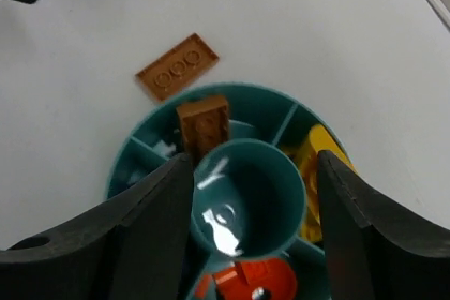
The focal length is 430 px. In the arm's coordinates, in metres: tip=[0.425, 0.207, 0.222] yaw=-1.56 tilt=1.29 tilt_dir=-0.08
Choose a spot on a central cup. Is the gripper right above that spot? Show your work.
Central cup: pixel (250, 194)
Going straight down, the gripper lands at: (208, 214)
Offset right in the image: about 0.026 m
Offset up in the image: about 0.013 m
Image right, in the arm's axes = (cos(yaw), sin(yaw)) = (cos(-1.56), sin(-1.56)) = (0.011, -1.000)
Image up, in the arm's axes = (-sin(yaw), cos(yaw)) = (1.000, 0.011)
Move = offset right * image right + offset up * image up = 0.026 * (0.011, -1.000) + 0.013 * (1.000, 0.011) = (0.013, -0.026) m
Goal = tip + move = (0.425, 0.207) + (0.013, -0.026) = (0.438, 0.181) m
Length of the move = sqrt(0.013^2 + (-0.026)^2) = 0.029 m
Lined up (within 0.02 m)? 0.029 >= 0.02, so no
